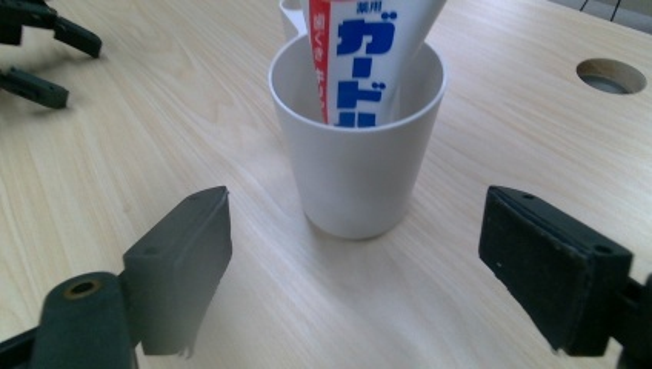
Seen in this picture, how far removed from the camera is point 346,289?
18.5 centimetres

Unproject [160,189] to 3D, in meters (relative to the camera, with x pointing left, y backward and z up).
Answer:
(0.117, -0.237, -0.004)

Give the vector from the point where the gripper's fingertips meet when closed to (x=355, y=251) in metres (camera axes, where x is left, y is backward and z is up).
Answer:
(-0.009, -0.086, -0.033)

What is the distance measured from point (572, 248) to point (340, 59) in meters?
0.091

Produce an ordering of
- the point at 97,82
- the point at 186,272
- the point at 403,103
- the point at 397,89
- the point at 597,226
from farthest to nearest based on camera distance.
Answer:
the point at 97,82 → the point at 597,226 → the point at 403,103 → the point at 397,89 → the point at 186,272

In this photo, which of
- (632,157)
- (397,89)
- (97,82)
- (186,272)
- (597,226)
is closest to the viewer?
(186,272)

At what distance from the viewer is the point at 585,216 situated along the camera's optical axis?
0.664 ft

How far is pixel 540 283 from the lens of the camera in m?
0.074

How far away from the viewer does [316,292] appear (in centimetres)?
18.5

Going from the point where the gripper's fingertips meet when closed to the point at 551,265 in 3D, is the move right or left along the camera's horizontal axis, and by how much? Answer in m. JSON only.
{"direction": "right", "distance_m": 0.039}

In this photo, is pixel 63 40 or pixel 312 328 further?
pixel 63 40

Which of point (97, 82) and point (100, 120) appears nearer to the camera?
point (100, 120)

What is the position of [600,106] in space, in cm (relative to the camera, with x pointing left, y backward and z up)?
(-21.1, -25.4, 5.9)

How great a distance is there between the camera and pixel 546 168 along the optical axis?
0.225 metres

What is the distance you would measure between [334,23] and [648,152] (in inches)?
9.70

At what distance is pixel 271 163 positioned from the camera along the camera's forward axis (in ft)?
0.798

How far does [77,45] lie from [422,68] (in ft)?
1.164

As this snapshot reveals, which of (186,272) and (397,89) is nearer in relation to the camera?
(186,272)

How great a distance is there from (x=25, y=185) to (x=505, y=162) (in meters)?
0.348

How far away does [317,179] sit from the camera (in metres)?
0.157

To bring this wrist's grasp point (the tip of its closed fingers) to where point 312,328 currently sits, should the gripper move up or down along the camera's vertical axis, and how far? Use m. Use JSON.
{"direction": "down", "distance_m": 0.069}

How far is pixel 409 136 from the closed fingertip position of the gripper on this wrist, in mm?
40

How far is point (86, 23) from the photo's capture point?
0.398 meters

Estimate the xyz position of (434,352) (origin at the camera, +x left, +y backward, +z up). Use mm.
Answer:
(-54, -164, -83)

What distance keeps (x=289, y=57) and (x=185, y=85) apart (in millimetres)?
190

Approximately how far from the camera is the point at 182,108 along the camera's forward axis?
0.289 metres

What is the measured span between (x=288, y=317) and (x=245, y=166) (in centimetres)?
11.3
